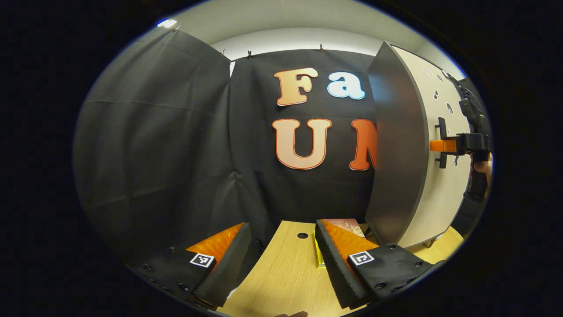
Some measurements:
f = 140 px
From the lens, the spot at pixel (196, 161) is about 598 mm away.
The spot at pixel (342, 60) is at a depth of 673 mm.
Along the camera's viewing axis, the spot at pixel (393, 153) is 389 mm out.
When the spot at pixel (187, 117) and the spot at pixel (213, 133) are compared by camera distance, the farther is the spot at pixel (213, 133).
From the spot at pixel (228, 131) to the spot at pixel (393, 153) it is 837 mm.
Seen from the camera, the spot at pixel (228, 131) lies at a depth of 794 mm.
